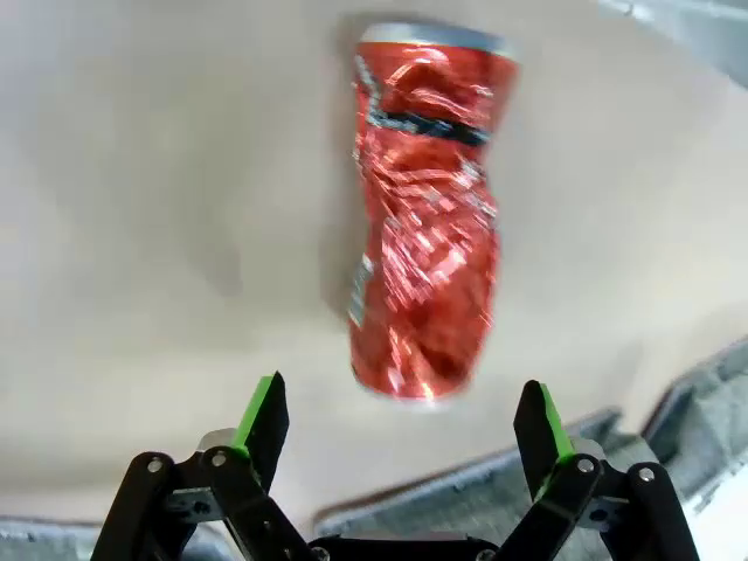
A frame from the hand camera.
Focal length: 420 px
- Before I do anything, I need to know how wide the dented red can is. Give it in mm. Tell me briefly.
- In reality, the dented red can is 41 millimeters wide.
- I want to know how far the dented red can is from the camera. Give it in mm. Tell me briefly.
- Along the camera's viewing axis, the dented red can is 122 millimeters out.
